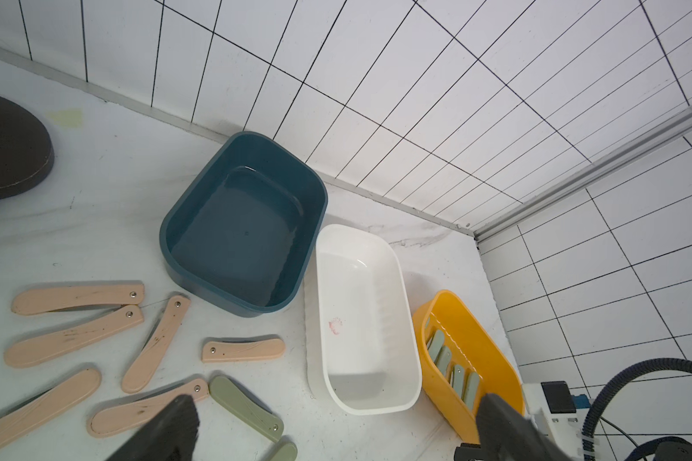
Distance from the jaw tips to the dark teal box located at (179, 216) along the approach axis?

24.2 cm

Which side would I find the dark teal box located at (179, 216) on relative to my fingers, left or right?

left

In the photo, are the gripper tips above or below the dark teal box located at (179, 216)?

below

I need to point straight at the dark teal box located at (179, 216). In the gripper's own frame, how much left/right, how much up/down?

left by 17.0 cm, down by 3.4 cm

